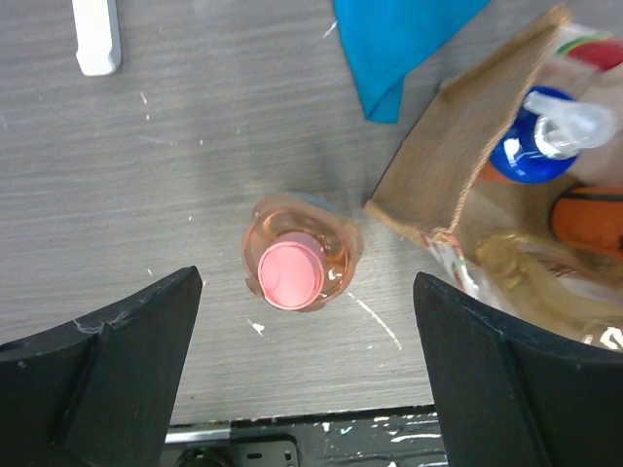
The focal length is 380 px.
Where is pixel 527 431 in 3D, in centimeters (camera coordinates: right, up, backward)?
(4.1, -3.8, -7.3)

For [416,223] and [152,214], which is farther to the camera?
[152,214]

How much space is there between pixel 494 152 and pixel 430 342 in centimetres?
14.2

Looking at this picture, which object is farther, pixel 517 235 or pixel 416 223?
pixel 517 235

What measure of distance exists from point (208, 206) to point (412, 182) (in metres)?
0.195

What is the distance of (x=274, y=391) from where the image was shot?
0.394 metres

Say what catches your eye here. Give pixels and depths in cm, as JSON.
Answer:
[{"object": "translucent peach bottle", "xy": [331, 255], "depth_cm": 19.9}]

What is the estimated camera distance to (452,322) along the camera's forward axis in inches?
4.31

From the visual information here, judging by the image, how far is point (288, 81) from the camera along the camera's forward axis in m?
0.347

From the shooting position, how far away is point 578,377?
59mm

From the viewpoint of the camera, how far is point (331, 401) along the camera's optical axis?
0.393 meters

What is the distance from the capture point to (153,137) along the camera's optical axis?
1.180ft

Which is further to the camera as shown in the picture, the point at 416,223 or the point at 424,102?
the point at 424,102

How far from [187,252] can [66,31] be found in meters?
0.232

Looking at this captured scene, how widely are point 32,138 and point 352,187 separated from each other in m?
0.313

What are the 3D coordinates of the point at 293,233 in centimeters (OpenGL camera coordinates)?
(-0.9, 0.1, -18.1)

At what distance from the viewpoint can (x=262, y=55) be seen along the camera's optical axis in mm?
344

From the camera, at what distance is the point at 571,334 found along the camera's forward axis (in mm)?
232
